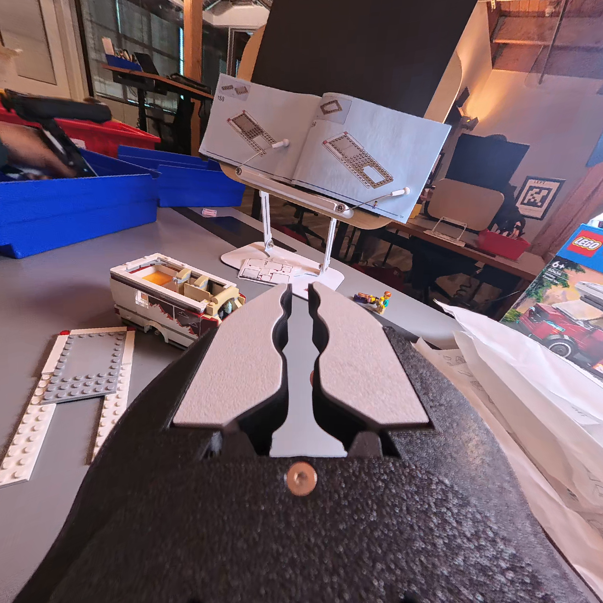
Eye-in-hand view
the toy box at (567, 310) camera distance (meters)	0.366
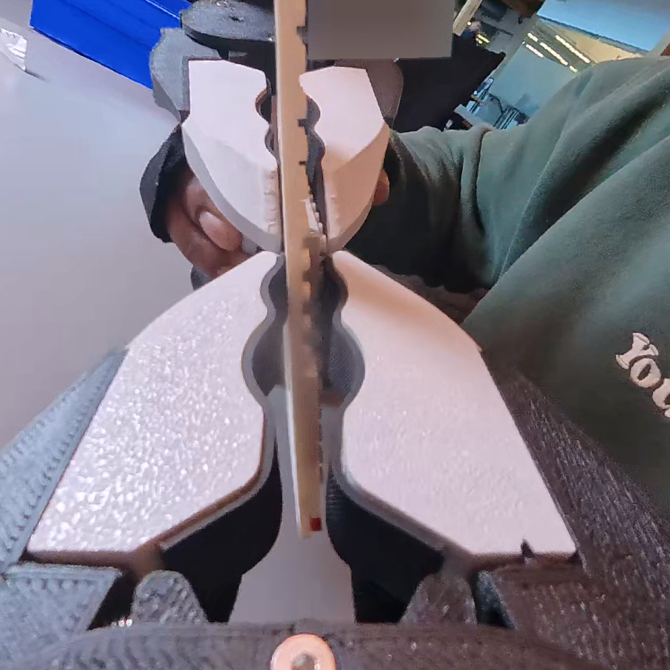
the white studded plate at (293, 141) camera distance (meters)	0.107
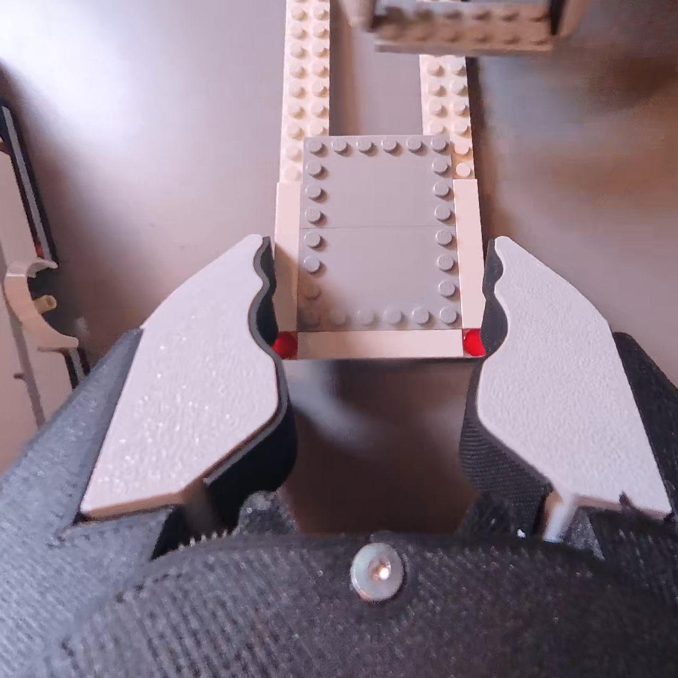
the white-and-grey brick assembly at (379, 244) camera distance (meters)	0.133
